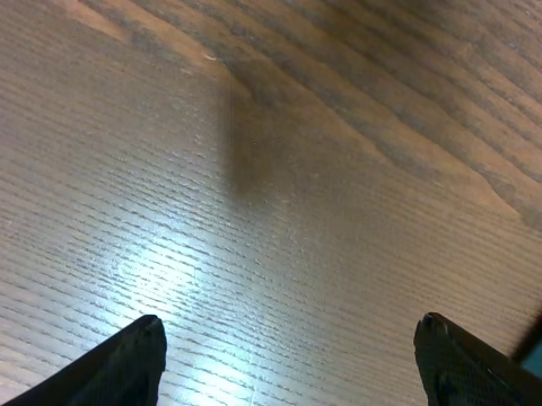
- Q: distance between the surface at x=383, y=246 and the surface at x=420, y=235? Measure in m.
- 0.021 m.
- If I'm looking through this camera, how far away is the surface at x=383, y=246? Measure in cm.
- 19.3 cm.
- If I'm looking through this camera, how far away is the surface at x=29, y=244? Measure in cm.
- 18.0 cm.
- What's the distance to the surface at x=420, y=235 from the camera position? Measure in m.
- 0.193 m.
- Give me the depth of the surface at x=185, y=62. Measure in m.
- 0.170 m.
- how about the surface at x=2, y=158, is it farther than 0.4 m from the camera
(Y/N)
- N.
